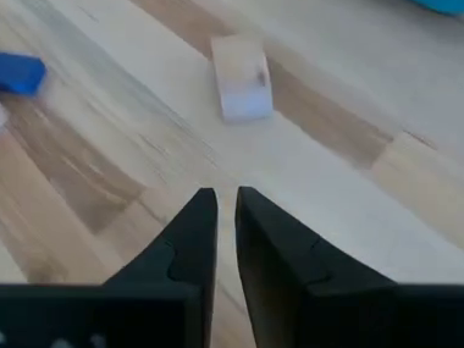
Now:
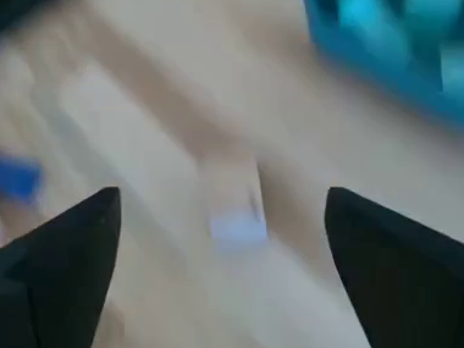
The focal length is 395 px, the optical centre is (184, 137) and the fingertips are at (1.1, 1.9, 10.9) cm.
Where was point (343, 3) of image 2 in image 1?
out of view
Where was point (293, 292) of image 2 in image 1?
[300, 154]
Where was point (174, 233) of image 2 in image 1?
[182, 111]
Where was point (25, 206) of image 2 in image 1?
[29, 98]
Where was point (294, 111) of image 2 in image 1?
[290, 4]
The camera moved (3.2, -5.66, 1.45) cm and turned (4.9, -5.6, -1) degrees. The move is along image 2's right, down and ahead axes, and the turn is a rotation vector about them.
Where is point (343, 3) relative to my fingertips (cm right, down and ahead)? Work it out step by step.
Same point in image 1: out of view, so can't triangulate
Depth ≈ 27.8 cm
Right of the camera = (x − centre x) × depth ÷ focal length = (343 − 184) × 27.8 ÷ 395 = 11.2 cm
Down from the camera = (y − centre y) × depth ÷ focal length = (3 − 137) × 27.8 ÷ 395 = -9.4 cm
From the fingertips = (right, down, depth) − fingertips = (11.2, -9.4, 27.8) − (1.1, 1.9, 10.9) = (10.1, -11.3, 16.9) cm
If I closed now, would that point be between the fingertips? no
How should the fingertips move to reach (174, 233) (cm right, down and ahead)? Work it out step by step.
Same point in image 1: (182, 111)
Lens distortion: small
Corrected for the turn = (182, 111) rotated by (-4.9, 5.6, 1) degrees = (221, 145)
Shift in y = 145 − 233 = -88 px
Pixels from centre = 145 − 137 = 8 px
Depth = (focal length × move down − pixels from centre × move ahead) ÷ shift = (395 × (-5.66) − 8 × 1.45) ÷ (-88) = (-2235.7 − 11.6) ÷ (-88) = -2247.3 ÷ (-88) = 25.5 cm
Right of the camera = (x − centre x) × depth ÷ focal length = (174 − 184) × 25.5 ÷ 395 = -0.6 cm
Down from the camera = (y − centre y) × depth ÷ focal length = (233 − 137) × 25.5 ÷ 395 = 6.2 cm
From the fingertips = (right, down, depth) − fingertips = (-0.6, 6.2, 25.5) − (1.1, 1.9, 10.9) = (-1.7, 4.3, 14.6) cm
If I closed now, would that point be between the fingertips? no
